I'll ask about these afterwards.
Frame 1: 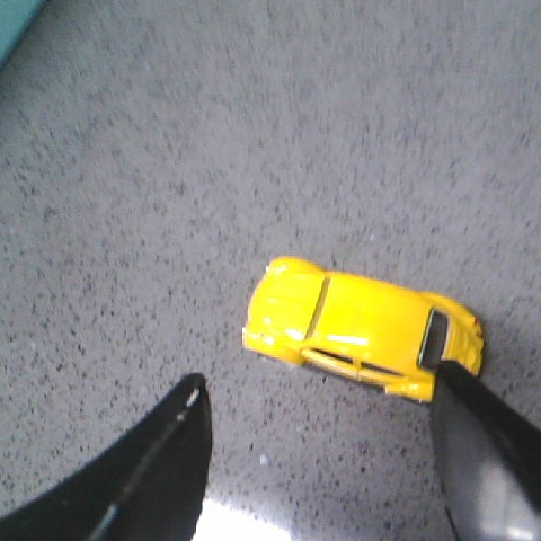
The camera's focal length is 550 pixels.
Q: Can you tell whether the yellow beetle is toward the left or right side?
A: Right
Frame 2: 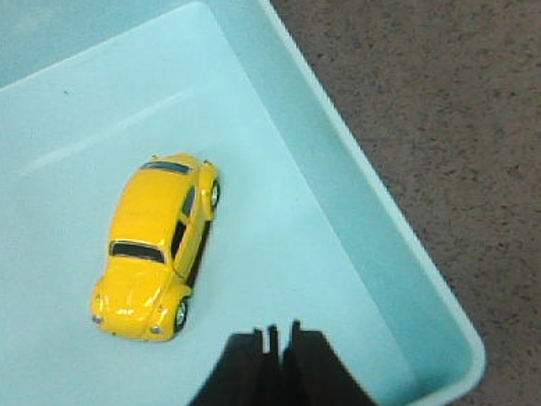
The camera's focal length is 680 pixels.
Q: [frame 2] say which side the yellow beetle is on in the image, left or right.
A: Left
